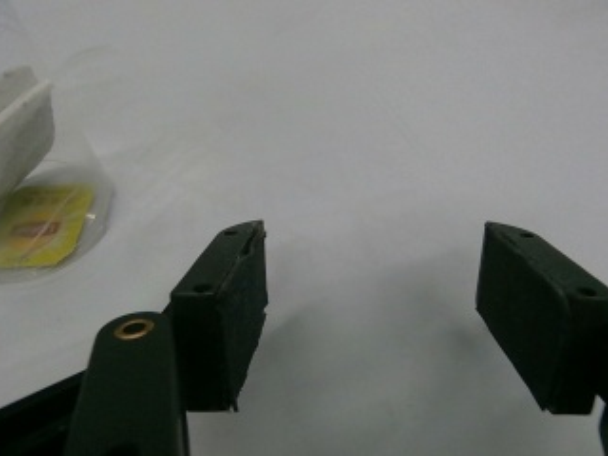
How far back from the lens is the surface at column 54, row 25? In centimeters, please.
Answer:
approximately 22.0 centimeters
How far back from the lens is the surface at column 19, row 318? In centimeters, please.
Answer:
approximately 12.8 centimeters
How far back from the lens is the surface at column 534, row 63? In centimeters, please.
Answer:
approximately 17.2 centimeters
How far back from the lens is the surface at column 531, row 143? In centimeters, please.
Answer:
approximately 14.7 centimeters
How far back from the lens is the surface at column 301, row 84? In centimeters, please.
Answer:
approximately 17.6 centimeters
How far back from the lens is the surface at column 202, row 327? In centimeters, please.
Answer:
approximately 6.8 centimeters
